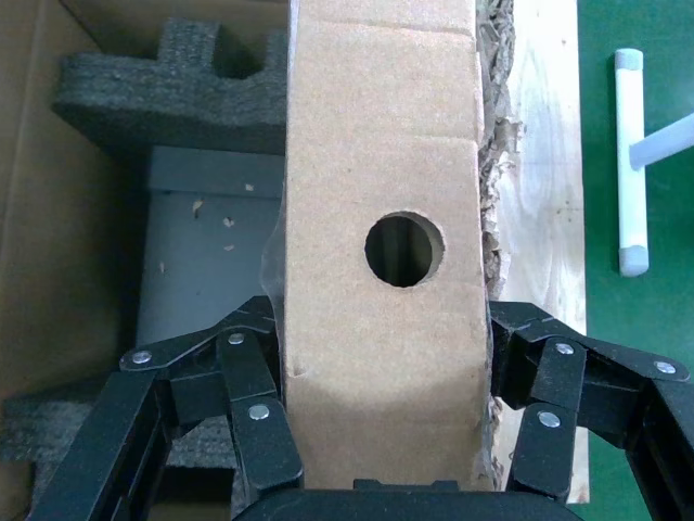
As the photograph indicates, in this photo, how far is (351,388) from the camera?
11.2 centimetres

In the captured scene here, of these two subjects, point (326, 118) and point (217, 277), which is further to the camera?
point (217, 277)

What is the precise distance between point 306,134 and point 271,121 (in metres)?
0.26

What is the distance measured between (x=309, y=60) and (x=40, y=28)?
301mm

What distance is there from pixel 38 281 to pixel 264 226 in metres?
0.19

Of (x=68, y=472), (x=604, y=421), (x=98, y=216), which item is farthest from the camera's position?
(x=98, y=216)

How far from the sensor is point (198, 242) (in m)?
0.46

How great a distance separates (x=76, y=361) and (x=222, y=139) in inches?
8.61

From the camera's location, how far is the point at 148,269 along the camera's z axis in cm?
45.1

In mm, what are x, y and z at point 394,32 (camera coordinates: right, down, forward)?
(12, -60, 124)

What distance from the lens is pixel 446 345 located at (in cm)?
11.6

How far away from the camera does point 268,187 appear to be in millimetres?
450

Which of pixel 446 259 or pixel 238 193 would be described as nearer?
pixel 446 259

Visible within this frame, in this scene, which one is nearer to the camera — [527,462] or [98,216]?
[527,462]

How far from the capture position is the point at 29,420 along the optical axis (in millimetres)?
321

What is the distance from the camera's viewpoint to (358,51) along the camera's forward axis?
0.12 m

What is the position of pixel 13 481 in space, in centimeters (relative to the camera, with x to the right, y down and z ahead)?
(-23.2, 15.4, 32.9)

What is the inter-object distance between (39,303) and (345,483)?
32.2cm

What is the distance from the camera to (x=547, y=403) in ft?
0.30

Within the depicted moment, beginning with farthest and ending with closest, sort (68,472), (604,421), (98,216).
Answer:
(98,216)
(604,421)
(68,472)

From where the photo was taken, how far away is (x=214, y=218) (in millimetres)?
459

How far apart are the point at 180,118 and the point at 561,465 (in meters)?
0.35

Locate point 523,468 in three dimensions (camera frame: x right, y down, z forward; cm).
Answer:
(2.9, 3.4, 7.7)
